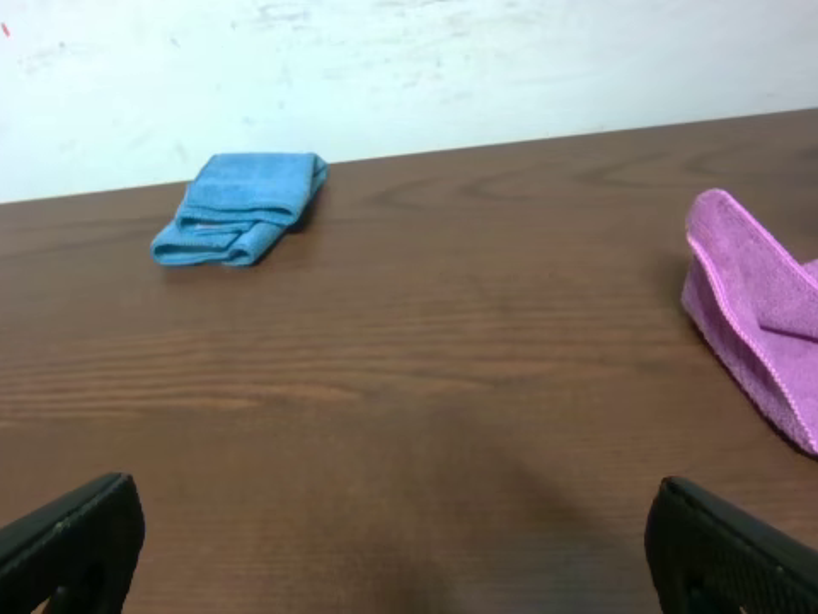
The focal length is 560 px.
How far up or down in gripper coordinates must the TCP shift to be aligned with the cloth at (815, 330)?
Move 7.5 centimeters down.
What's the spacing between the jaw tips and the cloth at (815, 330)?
Distance is 32.3 centimeters.
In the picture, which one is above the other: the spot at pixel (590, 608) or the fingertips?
In the picture, the fingertips are above the spot at pixel (590, 608).
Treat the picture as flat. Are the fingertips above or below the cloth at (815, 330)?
The fingertips appear below the cloth at (815, 330) in the picture.
